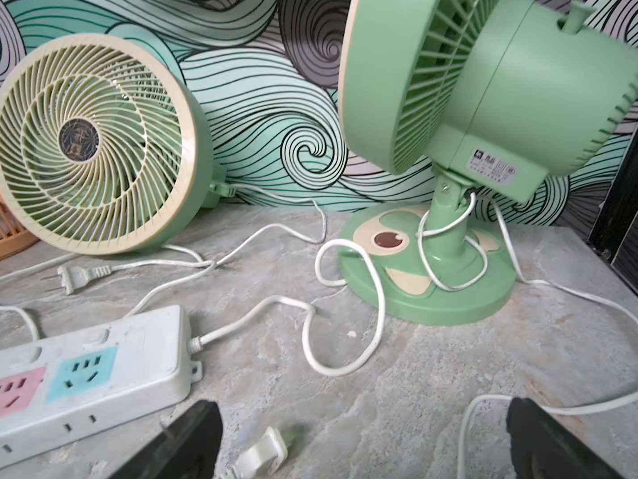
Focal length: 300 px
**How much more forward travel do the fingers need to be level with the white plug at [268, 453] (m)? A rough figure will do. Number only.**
0.05

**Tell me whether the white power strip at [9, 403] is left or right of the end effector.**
left

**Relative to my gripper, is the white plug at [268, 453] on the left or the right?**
left

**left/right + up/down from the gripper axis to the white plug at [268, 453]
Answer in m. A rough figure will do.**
0.06 to the left and 0.11 down

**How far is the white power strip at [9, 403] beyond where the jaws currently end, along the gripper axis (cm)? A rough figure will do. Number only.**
7

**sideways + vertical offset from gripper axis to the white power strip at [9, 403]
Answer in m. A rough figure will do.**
0.24 to the left and 0.09 down

